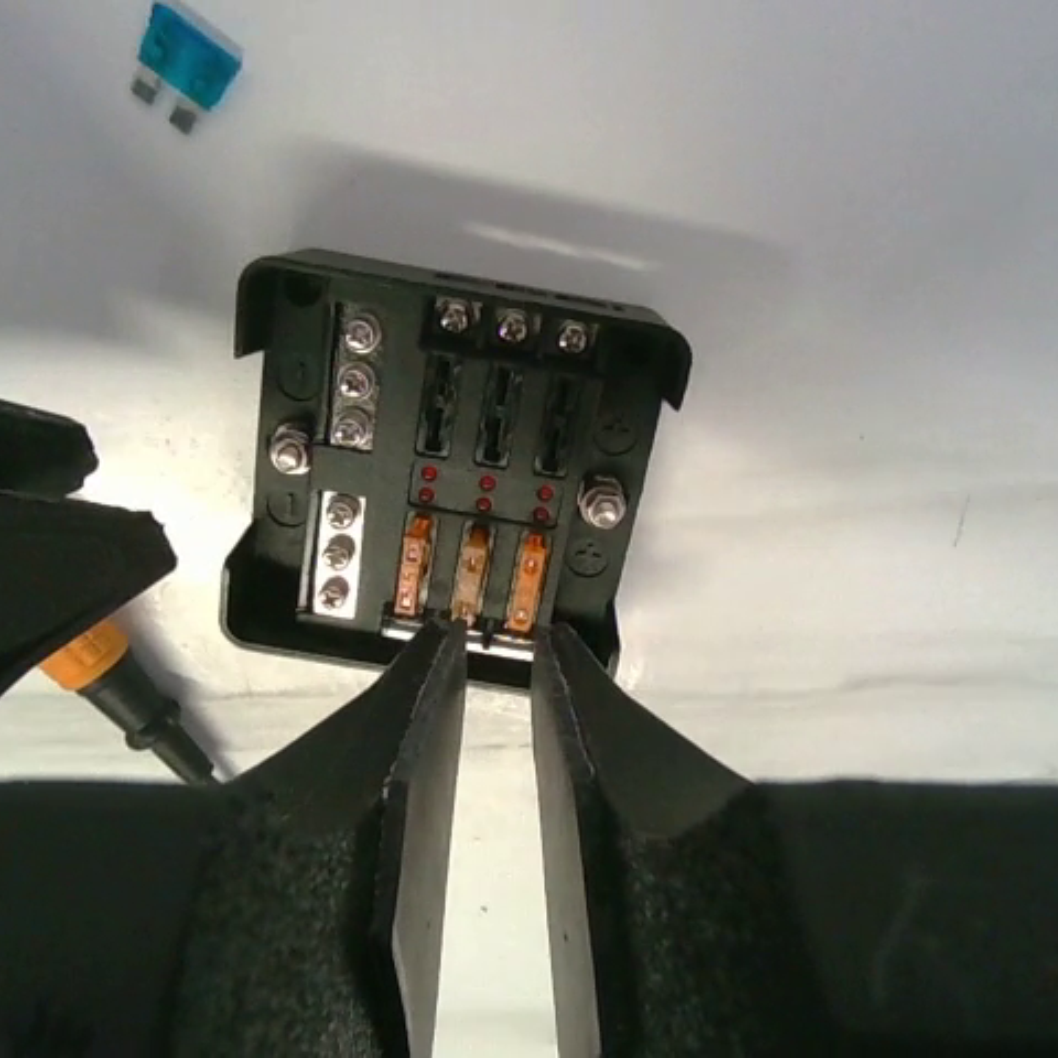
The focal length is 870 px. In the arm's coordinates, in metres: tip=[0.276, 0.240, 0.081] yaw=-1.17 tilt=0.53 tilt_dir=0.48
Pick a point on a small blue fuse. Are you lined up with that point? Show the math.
Small blue fuse: at (186, 56)
Going straight down, the gripper lands at: (498, 545)
Gap right in the image ≈ -0.065 m
Gap up in the image ≈ 0.101 m
Image right, in the arm's axes = (cos(yaw), sin(yaw)) = (cos(-1.17), sin(-1.17)) = (0.390, -0.921)
Image up, in the arm's axes = (-sin(yaw), cos(yaw)) = (0.921, 0.390)
Move = gap right · image right + gap up · image up = -0.065 · (0.390, -0.921) + 0.101 · (0.921, 0.390) = (0.068, 0.099) m
New position = tip + move = (0.276, 0.240) + (0.068, 0.099) = (0.344, 0.339) m
Distance to move = √(0.068² + 0.099²) = 0.120 m
Lined up (within 0.02 m)? 0.120 ≥ 0.02, so no
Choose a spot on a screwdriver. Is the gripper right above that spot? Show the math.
Screwdriver: at (98, 666)
Going straight down, the gripper lands at: (498, 545)
Gap right in the image ≈ -0.101 m
Gap up in the image ≈ -0.035 m
Image right, in the arm's axes = (cos(yaw), sin(yaw)) = (cos(-1.17), sin(-1.17)) = (0.390, -0.921)
Image up, in the arm's axes = (-sin(yaw), cos(yaw)) = (0.921, 0.390)
Move = gap right · image right + gap up · image up = -0.101 · (0.390, -0.921) + (-0.035) · (0.921, 0.390) = (-0.072, 0.079) m
New position = tip + move = (0.276, 0.240) + (-0.072, 0.079) = (0.204, 0.319) m
Distance to move = √((-0.072)² + 0.079²) = 0.107 m
Lined up (within 0.02 m)? 0.107 ≥ 0.02, so no
